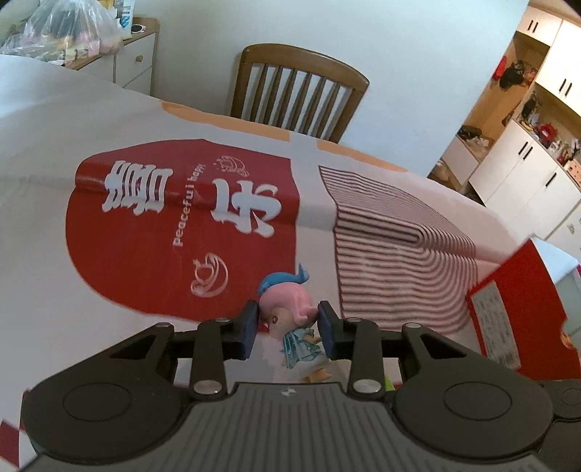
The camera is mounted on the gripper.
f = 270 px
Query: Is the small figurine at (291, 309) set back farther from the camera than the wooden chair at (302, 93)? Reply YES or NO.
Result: NO
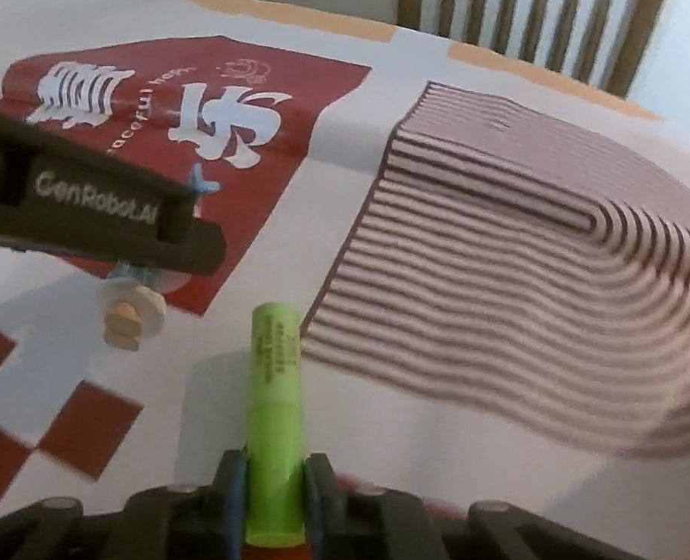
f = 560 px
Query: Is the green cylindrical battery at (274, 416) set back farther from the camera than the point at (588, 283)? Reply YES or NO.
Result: NO
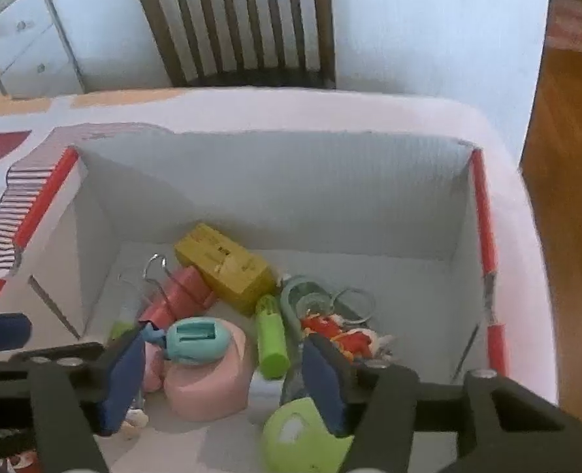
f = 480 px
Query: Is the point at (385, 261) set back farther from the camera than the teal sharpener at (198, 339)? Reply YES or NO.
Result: YES
